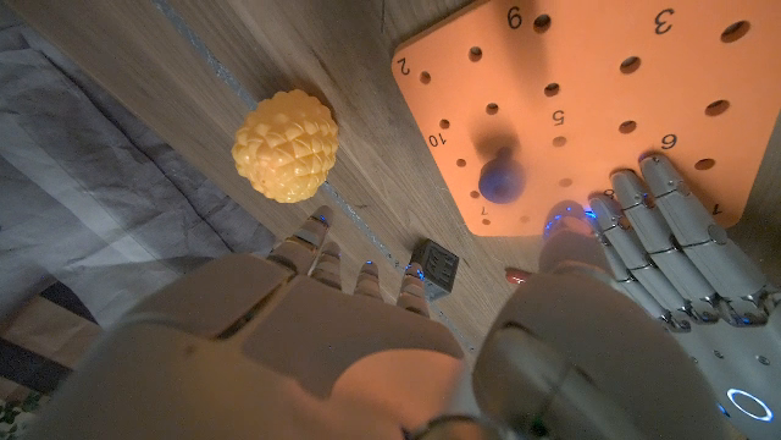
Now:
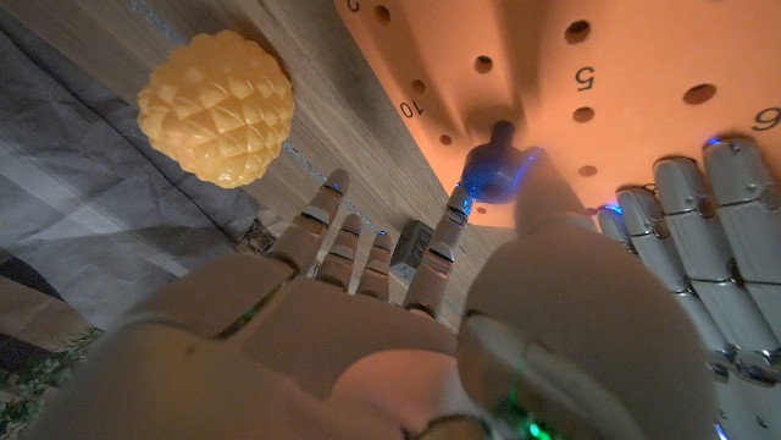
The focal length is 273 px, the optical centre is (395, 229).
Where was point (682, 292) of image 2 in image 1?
[646, 266]
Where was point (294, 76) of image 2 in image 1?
[340, 121]
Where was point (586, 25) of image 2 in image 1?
[556, 85]
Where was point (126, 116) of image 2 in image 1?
[170, 159]
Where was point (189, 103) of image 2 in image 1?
[278, 136]
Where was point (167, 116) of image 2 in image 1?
[262, 145]
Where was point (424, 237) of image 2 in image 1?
[434, 253]
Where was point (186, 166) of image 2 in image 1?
[262, 184]
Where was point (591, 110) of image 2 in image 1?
[564, 138]
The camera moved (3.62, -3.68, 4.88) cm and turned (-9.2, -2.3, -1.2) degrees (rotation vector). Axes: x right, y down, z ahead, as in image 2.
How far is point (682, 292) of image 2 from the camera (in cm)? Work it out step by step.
Match in image 1: (646, 266)
Lens distortion: small
Corrected for the turn = (646, 266) rotated by (9.2, 2.3, 1.2) degrees = (664, 228)
Parallax in y = 228 - 292 = -64 px
Pixels from centre = 228 - 229 = -1 px
Depth = (focal length * move down - pixels from centre * move ahead) / parallax = (273 * (-3.68) - (-1) * 4.88) / (-64) = (-1004.64 - (-4.88)) / (-64) = -999.76 / (-64) = 15.6 cm
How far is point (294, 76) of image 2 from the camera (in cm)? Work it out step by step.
Match in image 1: (340, 121)
Lens distortion: small, but non-square pixels can throw off triangulation
Depth by eye ~ 21.0 cm
